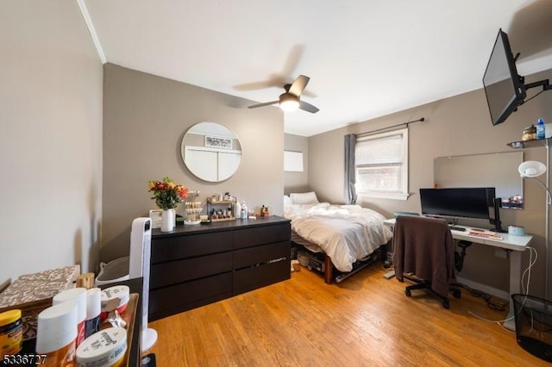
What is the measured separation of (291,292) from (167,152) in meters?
2.20

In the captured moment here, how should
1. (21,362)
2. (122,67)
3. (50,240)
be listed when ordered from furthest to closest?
(122,67)
(50,240)
(21,362)

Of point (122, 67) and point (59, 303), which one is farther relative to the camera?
point (122, 67)

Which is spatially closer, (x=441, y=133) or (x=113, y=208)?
(x=113, y=208)

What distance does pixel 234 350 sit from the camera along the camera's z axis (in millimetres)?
1503

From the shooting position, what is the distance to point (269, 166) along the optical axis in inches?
118

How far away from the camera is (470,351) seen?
1.50 m

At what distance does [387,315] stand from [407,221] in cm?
99

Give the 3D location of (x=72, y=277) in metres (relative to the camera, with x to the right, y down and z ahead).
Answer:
(-0.86, 0.40, 0.83)

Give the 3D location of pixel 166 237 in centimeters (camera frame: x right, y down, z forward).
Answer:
(-102, 50, 181)

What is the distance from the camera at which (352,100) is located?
2889 mm

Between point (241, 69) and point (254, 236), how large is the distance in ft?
6.13

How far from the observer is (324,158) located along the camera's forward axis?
456 centimetres

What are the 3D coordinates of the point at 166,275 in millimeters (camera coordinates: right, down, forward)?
(-1031, 861, 1822)

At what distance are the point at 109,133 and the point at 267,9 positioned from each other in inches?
74.3

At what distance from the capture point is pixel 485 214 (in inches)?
87.0

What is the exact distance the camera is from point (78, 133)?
4.36 feet

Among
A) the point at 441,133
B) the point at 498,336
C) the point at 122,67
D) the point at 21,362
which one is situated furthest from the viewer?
the point at 441,133

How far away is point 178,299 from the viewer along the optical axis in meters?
1.88

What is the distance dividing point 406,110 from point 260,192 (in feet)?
8.92

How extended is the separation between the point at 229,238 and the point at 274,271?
30.4 inches

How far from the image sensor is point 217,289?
208 centimetres
